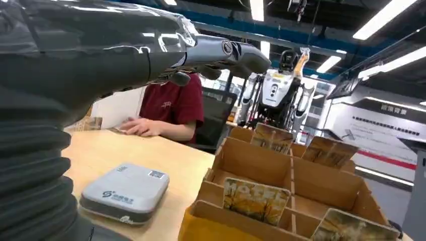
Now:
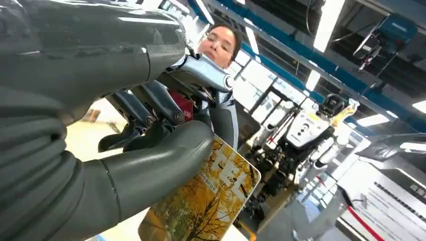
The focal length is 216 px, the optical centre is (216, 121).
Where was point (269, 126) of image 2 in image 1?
[244, 100]
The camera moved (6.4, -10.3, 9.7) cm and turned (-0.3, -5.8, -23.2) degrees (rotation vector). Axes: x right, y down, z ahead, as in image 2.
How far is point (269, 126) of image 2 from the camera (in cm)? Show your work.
Same point in image 1: (244, 100)
Lens distortion: small
Without the rotation = (244, 100) rotated by (0.3, 5.8, 23.2) degrees = (272, 116)
Shift in y = 116 - 126 = -10 px
Pixels from centre = 116 - 121 = -5 px
Depth = (focal length * move down - pixels from centre * move ahead) / shift = (216 * (-10.3) - (-5) * 9.7) / (-10) = (-2224.8 - (-48.5)) / (-10) = -2176.3 / (-10) = 217.6 cm
